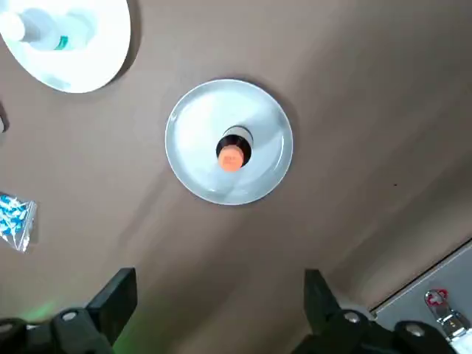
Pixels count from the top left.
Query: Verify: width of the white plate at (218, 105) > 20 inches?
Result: nope
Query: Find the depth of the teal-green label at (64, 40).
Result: 13.8 inches
